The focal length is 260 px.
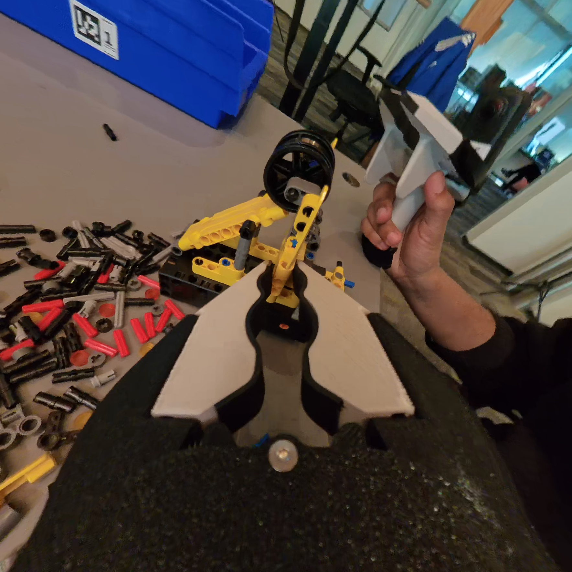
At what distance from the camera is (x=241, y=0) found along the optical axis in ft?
1.21

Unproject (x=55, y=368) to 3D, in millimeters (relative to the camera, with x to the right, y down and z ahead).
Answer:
(-111, 40, 124)

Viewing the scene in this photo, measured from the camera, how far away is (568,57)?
3964mm

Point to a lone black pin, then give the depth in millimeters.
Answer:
[110, 132], 229 millimeters

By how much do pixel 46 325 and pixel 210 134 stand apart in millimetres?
268

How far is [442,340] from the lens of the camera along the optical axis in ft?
1.18

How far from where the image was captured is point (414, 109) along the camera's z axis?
0.19 m

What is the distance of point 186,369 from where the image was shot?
0.07 meters

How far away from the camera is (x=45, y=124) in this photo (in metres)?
0.21

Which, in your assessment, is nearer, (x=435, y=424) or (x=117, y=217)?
(x=435, y=424)

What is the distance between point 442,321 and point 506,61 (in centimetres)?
636.7

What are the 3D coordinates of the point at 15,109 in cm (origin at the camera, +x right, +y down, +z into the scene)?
(-20.9, -13.7, 20.3)

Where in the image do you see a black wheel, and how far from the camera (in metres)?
[298,170], 0.129 metres

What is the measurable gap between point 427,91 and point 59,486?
2.31m

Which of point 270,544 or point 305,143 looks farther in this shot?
point 305,143

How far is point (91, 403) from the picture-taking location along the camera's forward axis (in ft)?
0.40

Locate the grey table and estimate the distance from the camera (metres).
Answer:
[75, 147], 0.209 metres

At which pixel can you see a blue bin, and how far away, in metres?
[162, 46], 0.260 metres

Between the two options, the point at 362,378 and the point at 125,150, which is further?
the point at 125,150

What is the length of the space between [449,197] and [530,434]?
8.86 inches

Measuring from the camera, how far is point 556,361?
0.31 m
